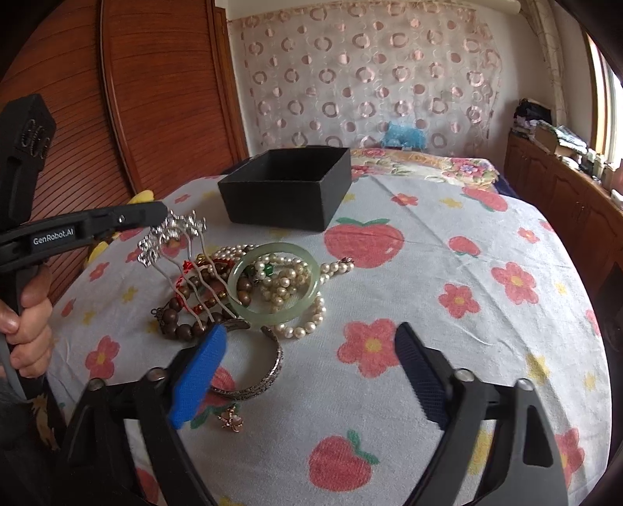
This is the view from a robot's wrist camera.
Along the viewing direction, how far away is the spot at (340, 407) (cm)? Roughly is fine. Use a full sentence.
Looking through the camera, the spot at (340, 407) is about 12 cm away.

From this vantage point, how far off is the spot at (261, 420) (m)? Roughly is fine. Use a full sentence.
The distance between the lens and the spot at (261, 420) is 0.12 m.

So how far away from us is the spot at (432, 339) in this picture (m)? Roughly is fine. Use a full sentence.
In camera coordinates, the spot at (432, 339) has a depth of 0.14 m.

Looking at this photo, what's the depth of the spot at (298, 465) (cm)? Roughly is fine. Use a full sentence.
In camera coordinates, the spot at (298, 465) has a depth of 9 cm.

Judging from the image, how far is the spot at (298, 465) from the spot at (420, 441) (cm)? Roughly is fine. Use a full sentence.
distance from the spot at (298, 465) to the spot at (420, 441) is roughly 7 cm

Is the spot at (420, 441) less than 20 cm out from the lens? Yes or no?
yes

